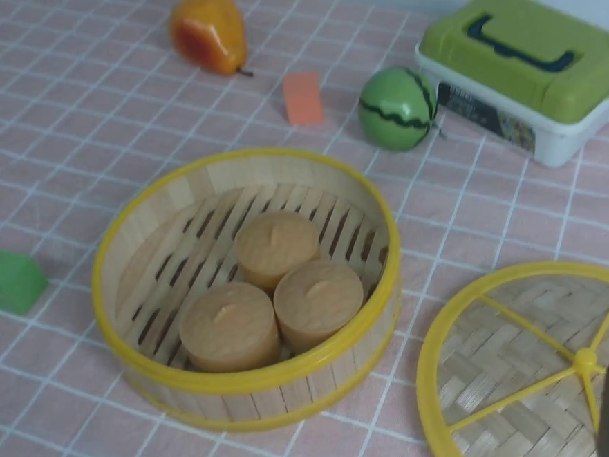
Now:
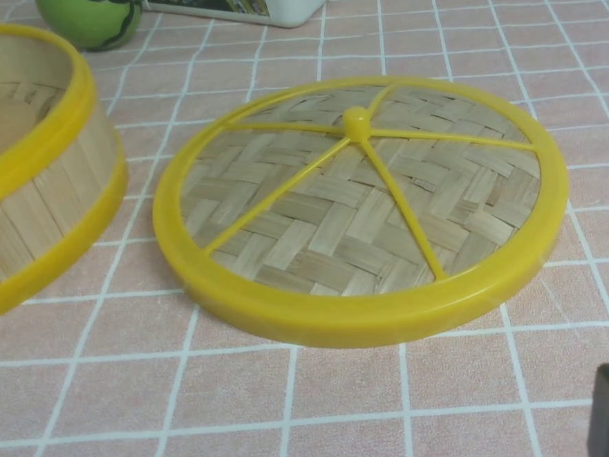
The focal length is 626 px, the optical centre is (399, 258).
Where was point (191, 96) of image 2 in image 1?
[455, 232]
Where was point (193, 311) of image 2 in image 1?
out of view
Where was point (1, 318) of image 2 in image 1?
[306, 421]
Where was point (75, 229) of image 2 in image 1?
[363, 368]
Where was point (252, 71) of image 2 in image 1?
[507, 216]
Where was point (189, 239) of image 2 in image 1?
[439, 411]
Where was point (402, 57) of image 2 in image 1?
out of view
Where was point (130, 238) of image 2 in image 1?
[395, 376]
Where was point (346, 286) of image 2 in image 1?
out of view
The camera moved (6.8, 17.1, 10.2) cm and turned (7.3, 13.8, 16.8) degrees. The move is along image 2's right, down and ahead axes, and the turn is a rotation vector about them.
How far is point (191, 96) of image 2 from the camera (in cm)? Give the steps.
Match in image 1: (455, 232)
Lens distortion: small
Corrected for the turn = (455, 232) rotated by (-7.3, -13.8, -16.8) degrees = (307, 318)
Shift in y = 318 - 96 = 222 px
Pixels from centre = 318 - 258 = 60 px
Depth = (focal length * move down - pixels from centre * move ahead) / shift = (626 * 17.1 - 60 * 10.2) / 222 = (10704.6 - 612) / 222 = 10092.6 / 222 = 45.5 cm
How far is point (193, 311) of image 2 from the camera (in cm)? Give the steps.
Match in image 1: out of view, so can't triangulate
Estimated depth ~ 30.1 cm
